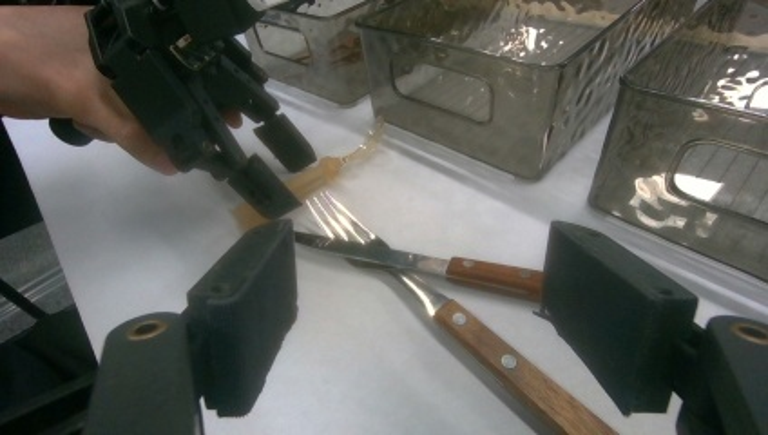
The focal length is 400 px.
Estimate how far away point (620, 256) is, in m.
0.082
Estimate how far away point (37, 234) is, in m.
1.248
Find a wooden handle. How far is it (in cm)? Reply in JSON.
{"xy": [555, 406], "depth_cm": 14.5}
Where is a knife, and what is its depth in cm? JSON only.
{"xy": [504, 280], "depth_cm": 18.8}
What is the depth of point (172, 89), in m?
0.182
